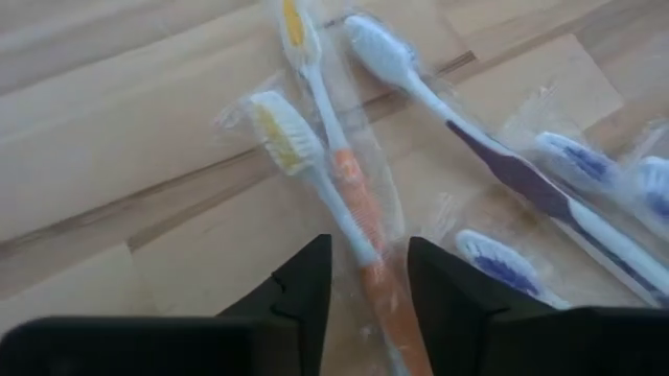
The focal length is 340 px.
Does the photo show an orange-handled toothbrush? Write 1 for yes and 0 for no. -> 1
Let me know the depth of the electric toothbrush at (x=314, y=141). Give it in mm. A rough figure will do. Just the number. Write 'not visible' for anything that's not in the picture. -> not visible
